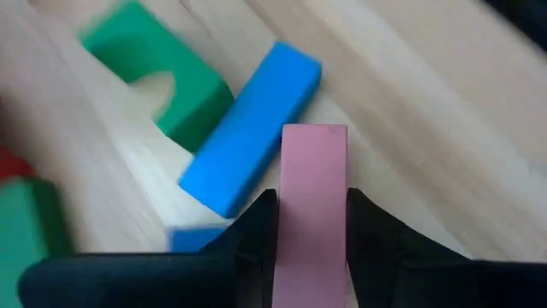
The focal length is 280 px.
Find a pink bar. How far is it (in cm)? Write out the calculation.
Pixel: (310, 281)
Edge pixels: (279, 216), (345, 216)
Size in pixels = 345 - 279 = 66 px
Actual size ≈ 2.3 cm
Distance = focal length · actual size / size in pixels = 280 · 2.3 / 66 = 9.8 cm
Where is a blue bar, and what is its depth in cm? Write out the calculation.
Pixel: (236, 153)
Edge pixels: (204, 203), (301, 52)
Size in pixels = √((301 - 204)² + (203 - 52)²) = 179 px
Actual size ≈ 7.6 cm
Distance = focal length · actual size / size in pixels = 280 · 7.6 / 179 = 11.9 cm
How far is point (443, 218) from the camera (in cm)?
11.5
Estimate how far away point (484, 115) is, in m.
0.12
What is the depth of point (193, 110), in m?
0.11
